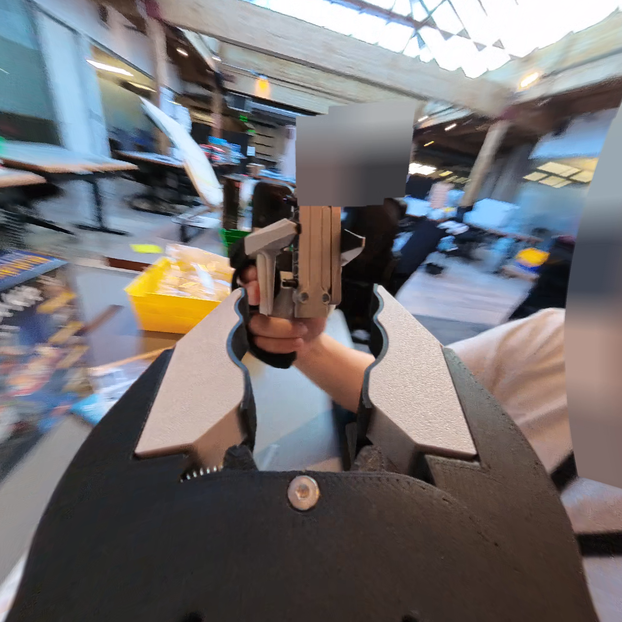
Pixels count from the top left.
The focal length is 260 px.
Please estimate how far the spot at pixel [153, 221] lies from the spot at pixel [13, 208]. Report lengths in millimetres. They're about 2113 millimetres apart.
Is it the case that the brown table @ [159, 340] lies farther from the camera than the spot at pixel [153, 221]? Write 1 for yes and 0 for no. 0
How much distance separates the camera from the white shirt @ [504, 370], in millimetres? The white shirt @ [504, 370] sits about 347 millimetres away.
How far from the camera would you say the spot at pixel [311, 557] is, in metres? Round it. That's 0.04 metres.
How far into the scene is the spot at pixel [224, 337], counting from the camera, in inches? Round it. 4 inches or so.
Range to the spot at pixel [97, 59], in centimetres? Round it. Maybe 496 centimetres.
